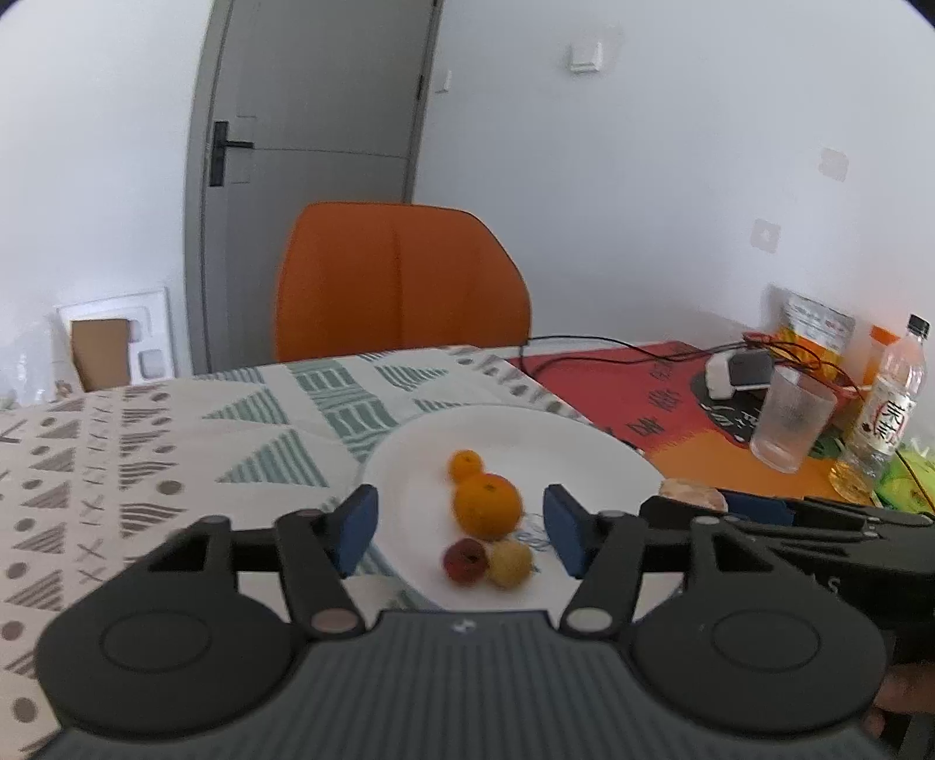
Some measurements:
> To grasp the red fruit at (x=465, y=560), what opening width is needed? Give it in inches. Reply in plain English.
It measures about 1.0 inches.
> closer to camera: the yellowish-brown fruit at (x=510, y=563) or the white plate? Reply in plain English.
Closer: the yellowish-brown fruit
